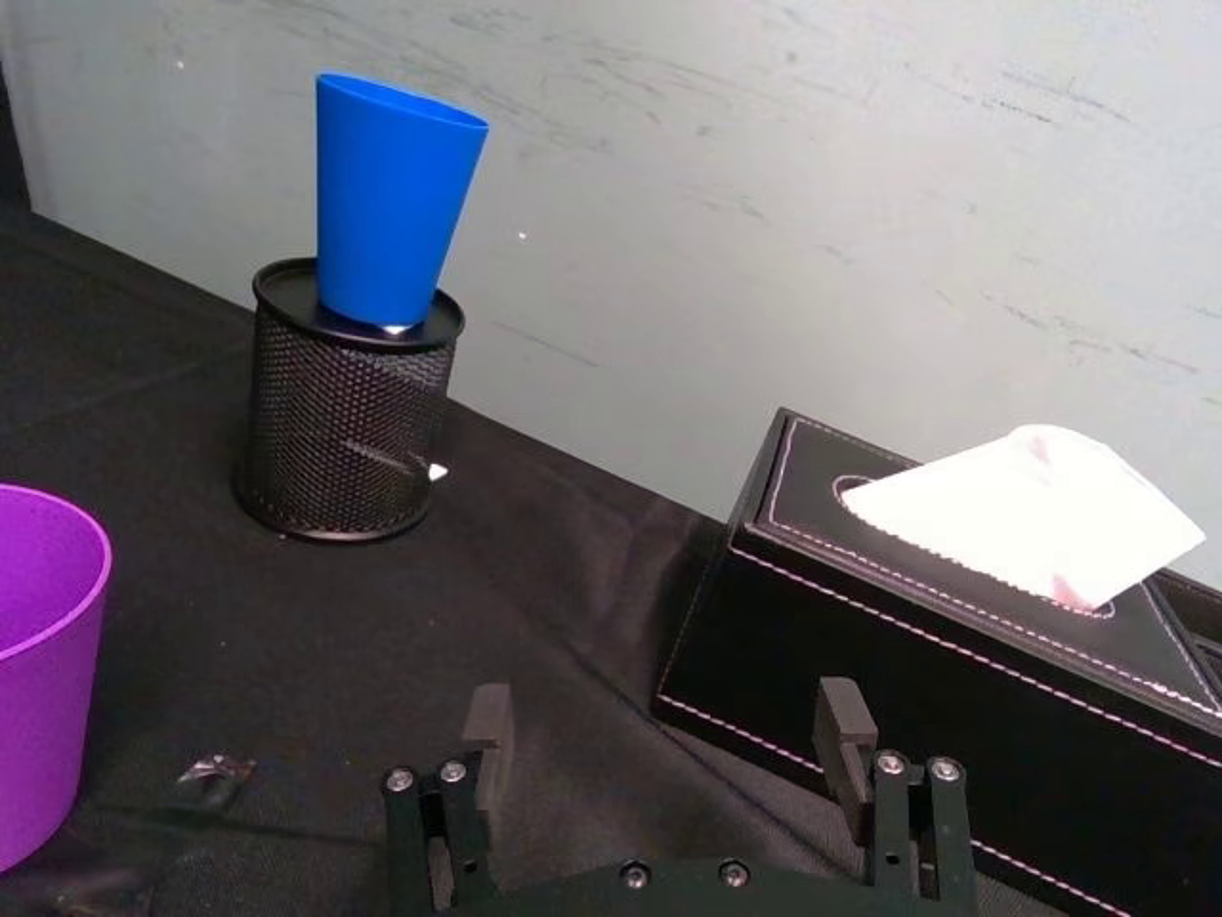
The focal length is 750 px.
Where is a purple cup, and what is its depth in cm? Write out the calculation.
Position in the image: (52, 549)
Edge pixels: (55, 497), (55, 831)
Apparent span = 831 - 497 = 334 px
Real span ~ 8.5 cm
Depth = focal length * real span / apparent span = 750 * 8.5 / 334 = 19.1 cm
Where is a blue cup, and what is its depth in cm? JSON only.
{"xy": [396, 151], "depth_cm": 25.9}
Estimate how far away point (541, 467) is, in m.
0.43
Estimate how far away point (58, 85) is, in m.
0.82
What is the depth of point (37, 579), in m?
0.19
